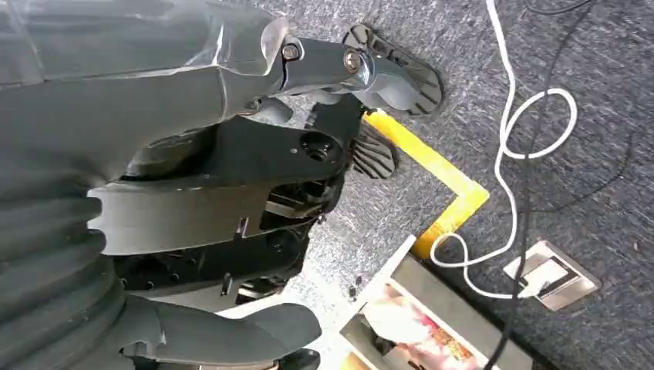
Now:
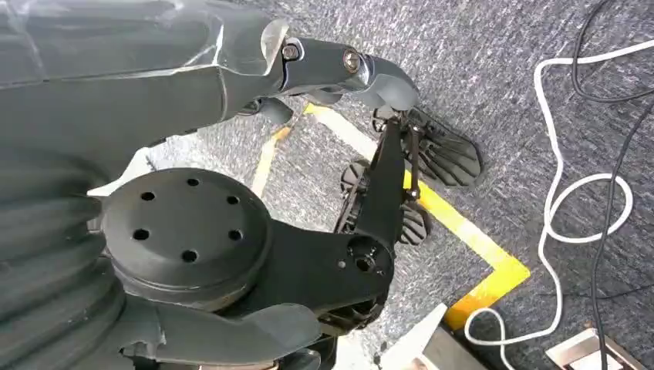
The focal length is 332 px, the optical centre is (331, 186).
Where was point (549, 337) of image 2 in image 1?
[506, 254]
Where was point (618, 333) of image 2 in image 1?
[564, 242]
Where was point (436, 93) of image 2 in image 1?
[399, 23]
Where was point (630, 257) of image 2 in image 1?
[574, 168]
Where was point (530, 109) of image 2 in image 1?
[486, 31]
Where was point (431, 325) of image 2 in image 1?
[401, 254]
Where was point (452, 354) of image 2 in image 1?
[421, 280]
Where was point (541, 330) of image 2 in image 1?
[499, 248]
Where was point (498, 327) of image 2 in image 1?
[462, 251]
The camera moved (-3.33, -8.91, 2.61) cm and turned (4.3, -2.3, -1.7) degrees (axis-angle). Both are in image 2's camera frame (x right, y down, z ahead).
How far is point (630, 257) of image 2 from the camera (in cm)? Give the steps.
In image 1: (574, 168)
Lens distortion: small
Without the rotation = (574, 168) rotated by (-4.3, 2.3, 1.7) degrees = (595, 200)
Parallax in y = 200 − 257 = -57 px
Pixels from centre = 200 − 186 = 14 px
Depth = (focal length × move down − pixels from centre × move ahead) / parallax = (332 × (-8.91) − 14 × 2.61) / (-57) = (-2958.12 − 36.54) / (-57) = -2994.66 / (-57) = 52.5 cm
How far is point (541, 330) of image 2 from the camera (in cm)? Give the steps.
In image 1: (499, 248)
Lens distortion: small
Without the rotation = (499, 248) rotated by (-4.3, 2.3, 1.7) degrees = (517, 281)
Parallax in y = 281 − 330 = -49 px
Pixels from centre = 281 − 186 = 95 px
Depth = (focal length × move down − pixels from centre × move ahead) / parallax = (332 × (-8.91) − 95 × 2.61) / (-49) = (-2958.12 − 247.95) / (-49) = -3206.07 / (-49) = 65.4 cm
